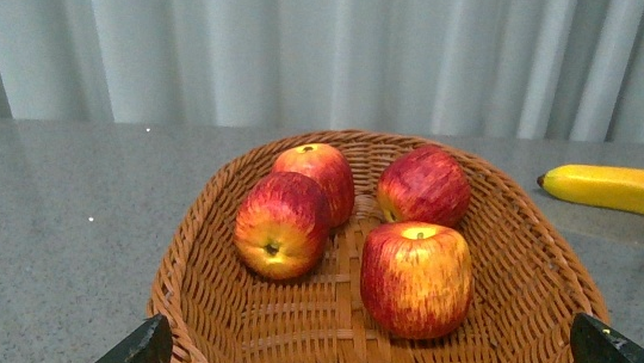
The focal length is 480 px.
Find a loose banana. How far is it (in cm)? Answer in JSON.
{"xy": [626, 191], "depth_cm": 45.8}
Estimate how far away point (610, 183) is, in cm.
46.2
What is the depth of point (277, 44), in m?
0.649
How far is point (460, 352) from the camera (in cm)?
28.3
